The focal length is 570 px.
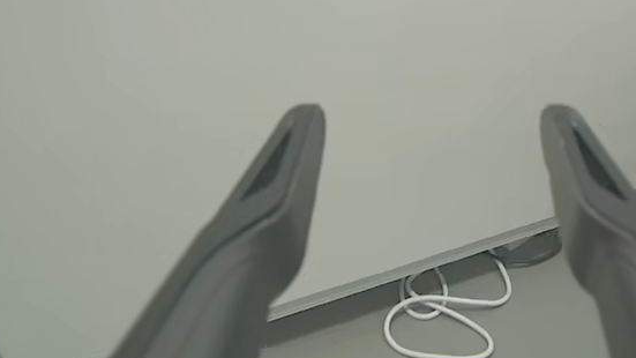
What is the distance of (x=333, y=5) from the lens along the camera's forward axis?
0.586 meters

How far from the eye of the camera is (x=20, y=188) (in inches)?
25.91

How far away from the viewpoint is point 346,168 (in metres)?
0.688

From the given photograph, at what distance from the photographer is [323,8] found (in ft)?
1.925

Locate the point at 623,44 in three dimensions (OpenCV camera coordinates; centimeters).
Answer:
(38.7, -16.7, 64.4)

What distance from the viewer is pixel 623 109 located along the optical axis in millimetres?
693

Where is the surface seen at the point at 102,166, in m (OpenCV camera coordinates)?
(-0.219, -0.017, 0.655)

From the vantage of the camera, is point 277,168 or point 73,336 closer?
point 277,168

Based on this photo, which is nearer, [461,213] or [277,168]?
[277,168]

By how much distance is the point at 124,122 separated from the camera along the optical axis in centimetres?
63.2

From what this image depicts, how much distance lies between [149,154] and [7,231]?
6.51 inches

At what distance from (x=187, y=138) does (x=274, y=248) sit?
1.901 ft

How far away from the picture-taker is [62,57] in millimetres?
592

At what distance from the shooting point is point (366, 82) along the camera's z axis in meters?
0.635

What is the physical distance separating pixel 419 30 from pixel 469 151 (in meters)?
0.178

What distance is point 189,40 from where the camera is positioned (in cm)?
59.4

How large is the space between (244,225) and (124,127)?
585mm

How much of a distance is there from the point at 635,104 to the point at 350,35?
40.7 centimetres

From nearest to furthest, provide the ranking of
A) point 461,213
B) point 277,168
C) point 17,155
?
point 277,168
point 17,155
point 461,213

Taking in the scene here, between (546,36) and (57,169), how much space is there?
55.5 cm

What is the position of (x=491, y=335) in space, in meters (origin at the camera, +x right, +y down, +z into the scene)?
(0.225, 0.204, 0.742)

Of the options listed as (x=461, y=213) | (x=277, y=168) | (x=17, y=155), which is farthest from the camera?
(x=461, y=213)

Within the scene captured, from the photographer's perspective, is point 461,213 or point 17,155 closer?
point 17,155
